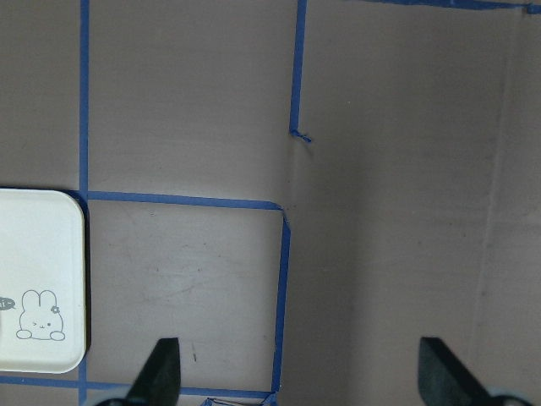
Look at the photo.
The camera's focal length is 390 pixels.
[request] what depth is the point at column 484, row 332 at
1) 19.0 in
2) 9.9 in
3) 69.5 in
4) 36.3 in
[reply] 1) 19.0 in
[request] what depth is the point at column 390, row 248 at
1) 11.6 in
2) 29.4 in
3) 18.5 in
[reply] 3) 18.5 in
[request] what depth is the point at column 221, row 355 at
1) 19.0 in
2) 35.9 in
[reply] 1) 19.0 in
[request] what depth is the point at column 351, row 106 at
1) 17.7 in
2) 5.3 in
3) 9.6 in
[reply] 1) 17.7 in
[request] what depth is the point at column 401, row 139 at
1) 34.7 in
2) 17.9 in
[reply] 2) 17.9 in
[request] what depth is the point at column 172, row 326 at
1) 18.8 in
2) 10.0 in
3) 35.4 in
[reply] 1) 18.8 in
